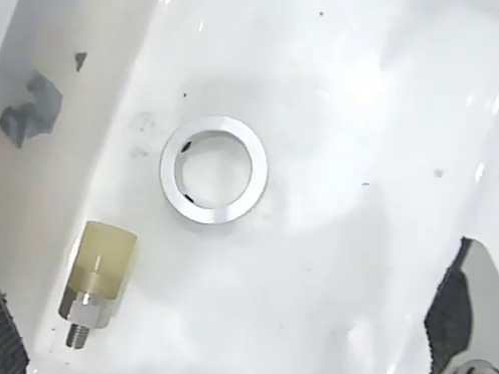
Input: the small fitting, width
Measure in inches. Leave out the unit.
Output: 1.0
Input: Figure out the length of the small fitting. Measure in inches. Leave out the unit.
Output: 2.3
